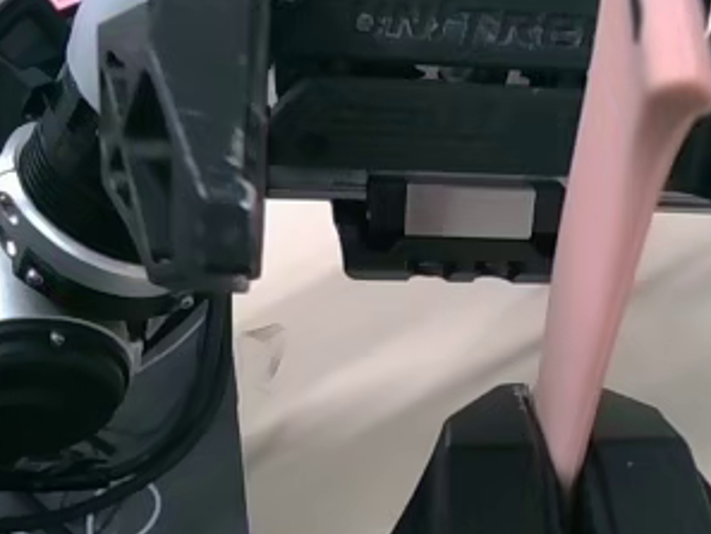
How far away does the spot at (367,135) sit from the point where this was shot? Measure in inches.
5.0 in.
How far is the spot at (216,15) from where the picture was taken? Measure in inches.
Its depth is about 4.2 in.
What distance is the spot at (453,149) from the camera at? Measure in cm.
Maybe 13.1 cm.
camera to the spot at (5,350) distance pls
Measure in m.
Estimated at 0.285 m.
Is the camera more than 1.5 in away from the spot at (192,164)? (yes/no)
yes
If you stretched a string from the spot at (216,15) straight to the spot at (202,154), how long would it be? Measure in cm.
Close to 2.5 cm.
